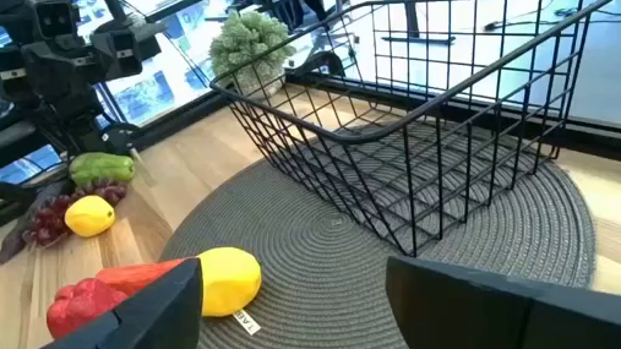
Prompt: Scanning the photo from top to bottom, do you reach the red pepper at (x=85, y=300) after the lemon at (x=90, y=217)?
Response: yes

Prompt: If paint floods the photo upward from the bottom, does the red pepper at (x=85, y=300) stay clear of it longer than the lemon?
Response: no

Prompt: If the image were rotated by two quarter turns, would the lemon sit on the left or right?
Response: right

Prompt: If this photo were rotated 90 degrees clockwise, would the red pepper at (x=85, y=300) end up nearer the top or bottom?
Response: top

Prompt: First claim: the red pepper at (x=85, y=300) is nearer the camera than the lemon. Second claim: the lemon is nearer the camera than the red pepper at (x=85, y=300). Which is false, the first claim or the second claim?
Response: the second claim

